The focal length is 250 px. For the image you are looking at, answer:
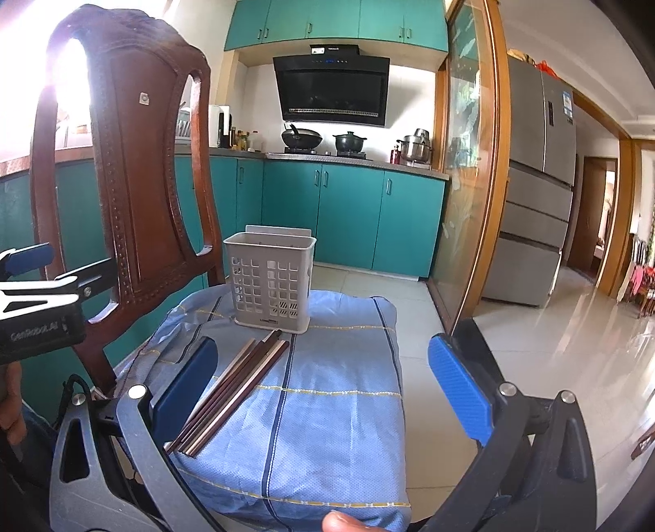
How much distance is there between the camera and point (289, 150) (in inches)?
67.84

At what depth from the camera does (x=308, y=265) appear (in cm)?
37.6

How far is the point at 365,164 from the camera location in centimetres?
149.2

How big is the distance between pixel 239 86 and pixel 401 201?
1714 millimetres

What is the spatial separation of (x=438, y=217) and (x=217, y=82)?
194.6cm

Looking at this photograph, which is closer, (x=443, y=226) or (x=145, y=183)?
(x=145, y=183)

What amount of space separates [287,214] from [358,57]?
50.60 inches

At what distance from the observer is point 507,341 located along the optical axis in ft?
3.52

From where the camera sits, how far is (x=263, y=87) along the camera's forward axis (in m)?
1.79

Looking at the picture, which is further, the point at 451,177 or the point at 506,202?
the point at 451,177

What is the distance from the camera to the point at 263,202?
1.71 meters

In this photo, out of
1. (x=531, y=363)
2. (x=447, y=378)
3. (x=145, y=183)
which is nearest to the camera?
(x=447, y=378)

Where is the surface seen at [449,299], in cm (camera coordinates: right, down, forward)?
(65.9, 17.8, 122.0)

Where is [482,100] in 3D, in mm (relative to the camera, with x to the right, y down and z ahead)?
(769, -807, 856)

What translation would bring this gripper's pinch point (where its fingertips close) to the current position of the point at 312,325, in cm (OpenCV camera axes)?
(-2.5, 6.9, 30.9)

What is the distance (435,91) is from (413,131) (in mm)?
468

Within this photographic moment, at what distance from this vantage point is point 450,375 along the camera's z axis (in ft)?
0.28

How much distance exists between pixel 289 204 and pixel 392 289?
889 millimetres

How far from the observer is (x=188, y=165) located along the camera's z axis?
2.921 feet

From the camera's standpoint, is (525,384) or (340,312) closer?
(340,312)

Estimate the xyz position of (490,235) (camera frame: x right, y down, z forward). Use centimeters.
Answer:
(78.1, -14.6, 101.0)

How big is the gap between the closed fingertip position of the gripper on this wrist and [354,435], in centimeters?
18.2

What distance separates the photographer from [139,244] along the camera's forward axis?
11.93 inches

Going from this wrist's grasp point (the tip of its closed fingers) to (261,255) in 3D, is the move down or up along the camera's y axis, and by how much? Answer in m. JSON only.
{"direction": "up", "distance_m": 0.052}

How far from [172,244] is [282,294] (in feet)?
0.70

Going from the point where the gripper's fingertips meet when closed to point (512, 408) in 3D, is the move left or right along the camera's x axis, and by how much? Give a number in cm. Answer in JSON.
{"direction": "right", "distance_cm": 5.6}

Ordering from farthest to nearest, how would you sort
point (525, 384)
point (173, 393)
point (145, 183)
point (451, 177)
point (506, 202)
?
point (451, 177), point (506, 202), point (525, 384), point (145, 183), point (173, 393)
